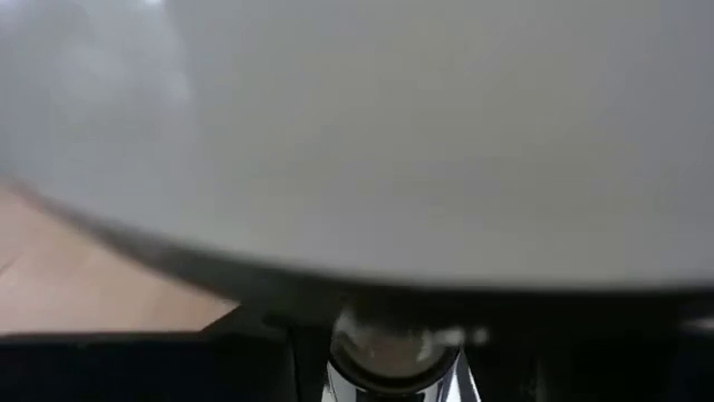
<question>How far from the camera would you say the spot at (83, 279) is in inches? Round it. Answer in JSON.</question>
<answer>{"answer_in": 9}</answer>
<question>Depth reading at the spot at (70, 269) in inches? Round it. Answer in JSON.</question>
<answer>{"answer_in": 9}</answer>
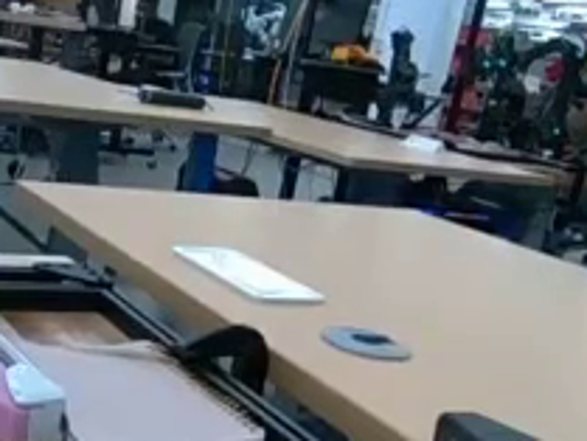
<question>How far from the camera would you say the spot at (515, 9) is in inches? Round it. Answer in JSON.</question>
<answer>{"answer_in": 175}</answer>
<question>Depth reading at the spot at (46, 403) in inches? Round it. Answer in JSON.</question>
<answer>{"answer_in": 20}</answer>
